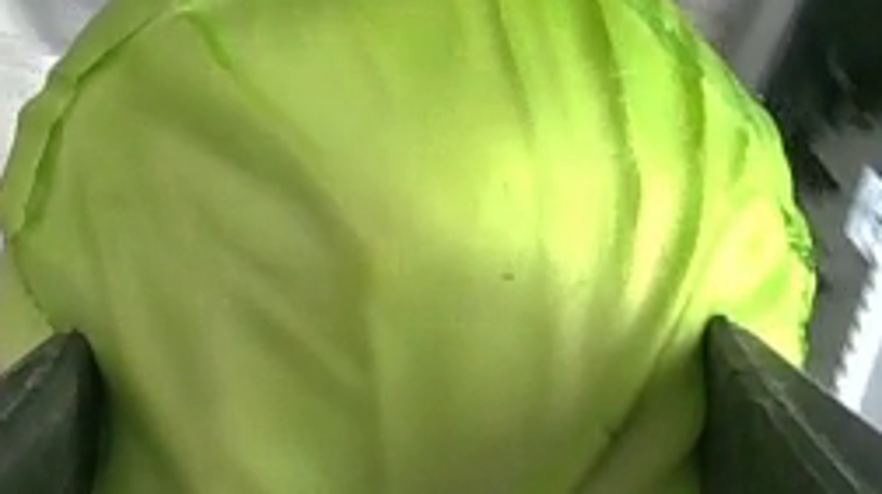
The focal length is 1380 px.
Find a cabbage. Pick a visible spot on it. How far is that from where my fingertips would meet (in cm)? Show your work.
Where the fingertips would meet: pixel (403, 360), depth ≈ 14.9 cm
Cabbage: pixel (400, 289), depth ≈ 12.6 cm
Ahead = object depth - fingertip depth = 12.6 - 14.9 = -2.3 cm
Right of the fingertips ≈ 0.0 cm
Down from the fingertips ≈ -0.9 cm
Distance = sqrt(ahead^2 + right^2 + down^2) = sqrt((-2.3)^2 + 0.0^2 + (-0.9)^2) = 2.5 cm
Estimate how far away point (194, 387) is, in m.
0.129
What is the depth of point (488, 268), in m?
0.127
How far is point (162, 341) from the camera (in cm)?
13.1
